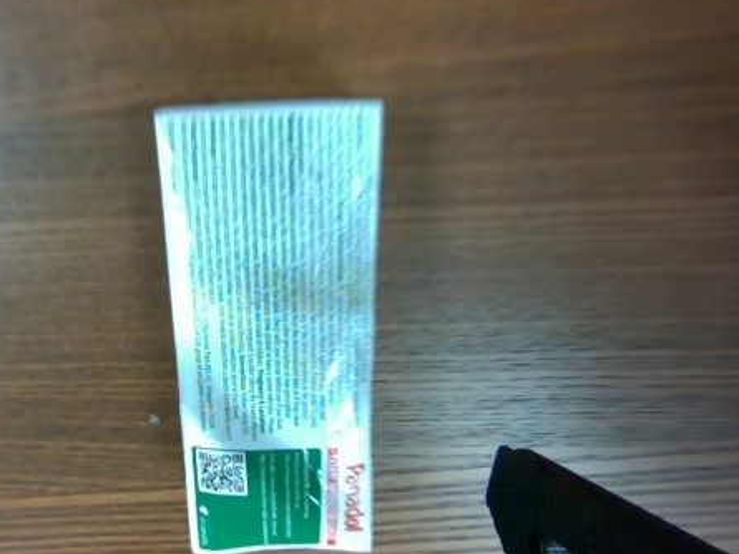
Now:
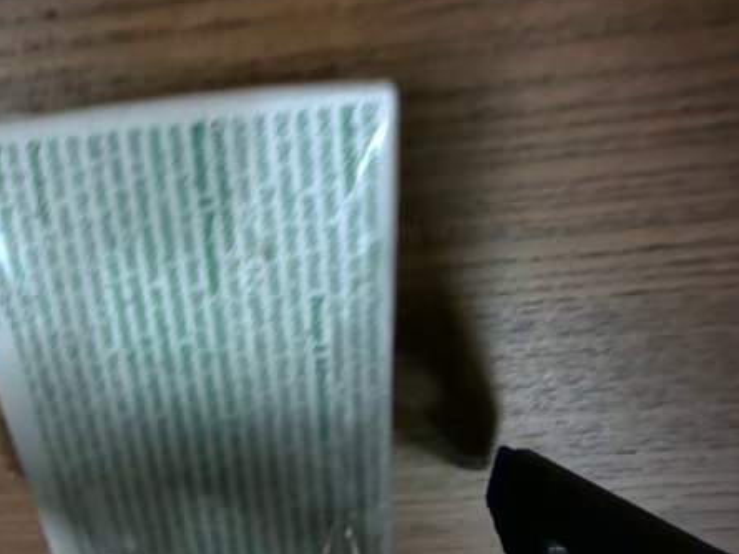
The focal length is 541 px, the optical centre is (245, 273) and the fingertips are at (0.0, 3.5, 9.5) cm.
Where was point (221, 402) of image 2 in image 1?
[289, 255]
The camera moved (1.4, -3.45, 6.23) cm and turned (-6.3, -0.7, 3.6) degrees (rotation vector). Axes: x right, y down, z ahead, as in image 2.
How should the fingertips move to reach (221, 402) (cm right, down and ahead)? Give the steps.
In image 1: (289, 255)
Lens distortion: small
With the camera's turn undone = (289, 255) rotated by (6.3, 0.7, -3.6) degrees = (293, 192)
Parallax in y = 192 - 402 = -210 px
Pixels from centre = 192 - 273 = -81 px
Depth = (focal length × move down - pixels from centre × move ahead) / parallax = (541 × (-3.45) - (-81) × 6.23) / (-210) = (-1866.45 - (-504.63)) / (-210) = -1361.82 / (-210) = 6.5 cm
Right of the camera = (x - centre x) × depth / focal length = (221 - 245) × 6.5 / 541 = -0.3 cm
Down from the camera = (y - centre y) × depth / focal length = (402 - 273) × 6.5 / 541 = 1.5 cm
Offset = (right, down, depth) - fingertips = (-0.3, 1.5, 6.5) - (0.0, 3.5, 9.5) = (-0.3, -2.0, -3.0) cm
Would the fingertips close on that exact spot? no
